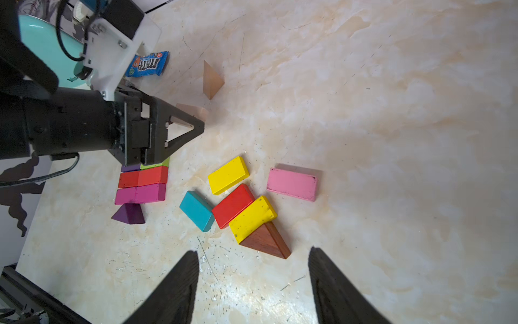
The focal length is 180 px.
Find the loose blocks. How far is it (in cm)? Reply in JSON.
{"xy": [241, 204], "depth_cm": 25.3}
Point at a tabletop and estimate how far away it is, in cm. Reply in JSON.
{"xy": [392, 140], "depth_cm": 21.2}
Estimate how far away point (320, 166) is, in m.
0.24
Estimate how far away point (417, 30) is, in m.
0.23
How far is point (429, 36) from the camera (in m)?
0.22
